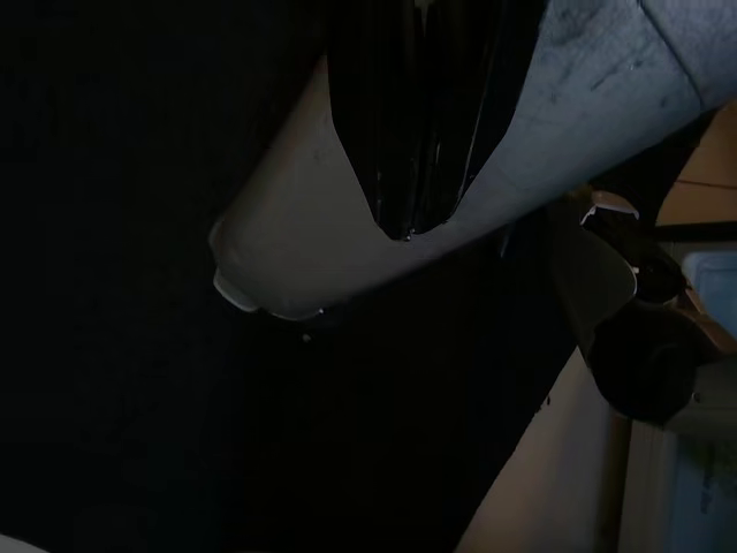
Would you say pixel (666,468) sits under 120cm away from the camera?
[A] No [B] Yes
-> [B]
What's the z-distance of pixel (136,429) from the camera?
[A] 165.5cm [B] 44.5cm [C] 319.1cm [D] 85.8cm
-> [B]
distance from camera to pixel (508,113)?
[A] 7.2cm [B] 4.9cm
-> [A]
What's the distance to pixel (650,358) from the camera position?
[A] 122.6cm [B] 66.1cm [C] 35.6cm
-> [C]
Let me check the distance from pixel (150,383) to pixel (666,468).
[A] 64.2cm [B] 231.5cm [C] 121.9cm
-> [A]
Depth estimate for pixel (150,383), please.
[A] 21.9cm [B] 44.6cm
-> [B]
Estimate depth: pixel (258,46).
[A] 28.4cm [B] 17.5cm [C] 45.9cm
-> [C]
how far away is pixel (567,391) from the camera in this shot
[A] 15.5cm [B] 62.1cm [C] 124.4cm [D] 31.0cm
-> [B]
